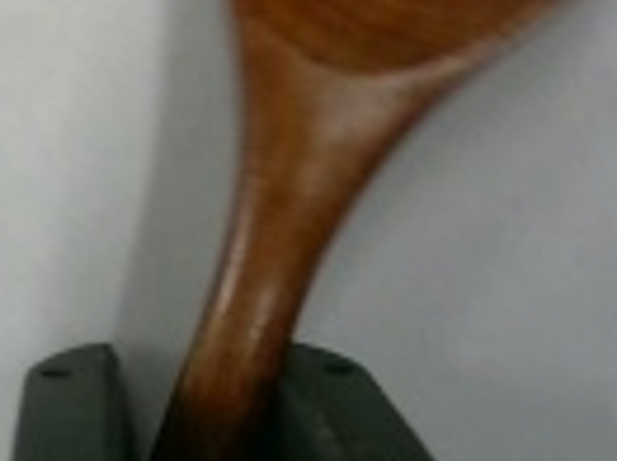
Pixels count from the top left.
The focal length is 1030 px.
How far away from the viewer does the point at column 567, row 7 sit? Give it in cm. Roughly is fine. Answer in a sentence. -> The distance from the camera to the point at column 567, row 7 is 11 centimetres.
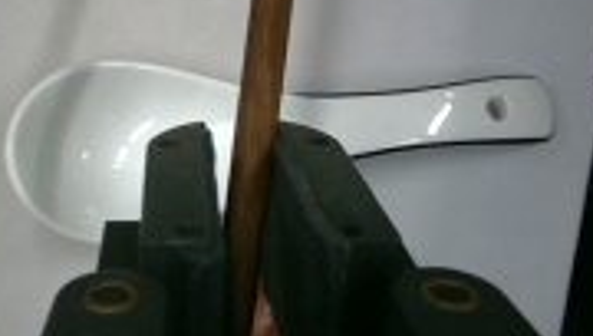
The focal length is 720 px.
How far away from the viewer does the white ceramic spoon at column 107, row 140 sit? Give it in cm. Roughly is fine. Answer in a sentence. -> The distance from the camera to the white ceramic spoon at column 107, row 140 is 16 centimetres.
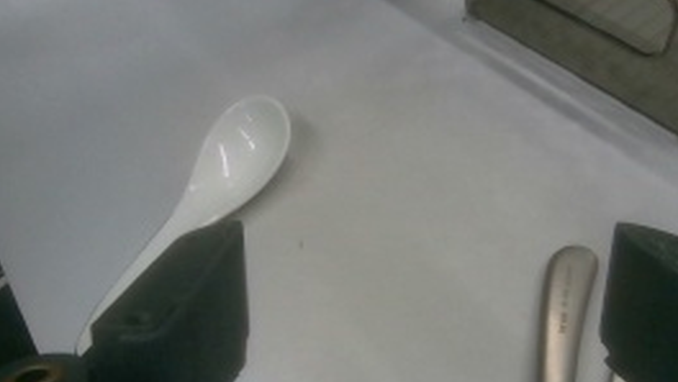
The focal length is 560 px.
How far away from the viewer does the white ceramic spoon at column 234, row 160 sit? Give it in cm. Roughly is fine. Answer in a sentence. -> The distance from the camera to the white ceramic spoon at column 234, row 160 is 25 centimetres.
